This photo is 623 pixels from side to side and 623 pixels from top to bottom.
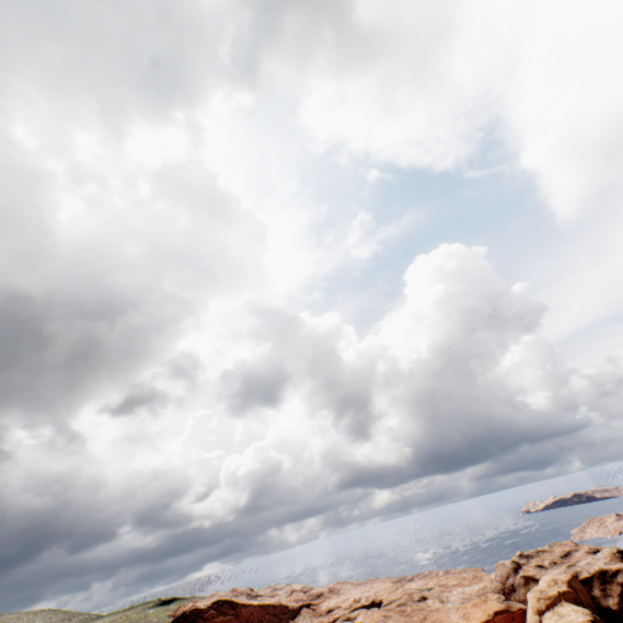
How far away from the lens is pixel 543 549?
7826cm

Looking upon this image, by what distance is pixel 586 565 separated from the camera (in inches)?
2395

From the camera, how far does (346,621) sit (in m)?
58.1

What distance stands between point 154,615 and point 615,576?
87410mm

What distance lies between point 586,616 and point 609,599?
37.5ft

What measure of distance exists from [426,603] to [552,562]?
2792 cm

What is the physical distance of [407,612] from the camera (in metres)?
60.9

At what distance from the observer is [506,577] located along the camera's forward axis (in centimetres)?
6782

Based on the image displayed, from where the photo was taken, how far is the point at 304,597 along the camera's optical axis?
249 ft

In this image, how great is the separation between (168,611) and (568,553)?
8917cm

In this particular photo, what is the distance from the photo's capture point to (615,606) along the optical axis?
52.8 metres

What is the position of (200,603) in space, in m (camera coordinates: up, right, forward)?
(-62.68, -23.73, 70.63)

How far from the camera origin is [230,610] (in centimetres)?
6713

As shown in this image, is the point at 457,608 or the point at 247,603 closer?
the point at 457,608

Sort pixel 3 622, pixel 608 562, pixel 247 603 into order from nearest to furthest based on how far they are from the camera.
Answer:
pixel 608 562
pixel 247 603
pixel 3 622

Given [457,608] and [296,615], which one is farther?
[296,615]

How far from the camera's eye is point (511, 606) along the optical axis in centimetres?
5378

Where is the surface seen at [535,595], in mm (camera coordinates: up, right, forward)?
(-44879, 34956, 53740)

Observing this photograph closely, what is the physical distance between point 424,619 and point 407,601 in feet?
17.6

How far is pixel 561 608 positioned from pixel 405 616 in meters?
24.3

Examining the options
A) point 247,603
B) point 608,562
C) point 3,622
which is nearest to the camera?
point 608,562

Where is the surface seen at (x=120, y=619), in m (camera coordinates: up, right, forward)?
(-63.26, -39.06, 67.13)
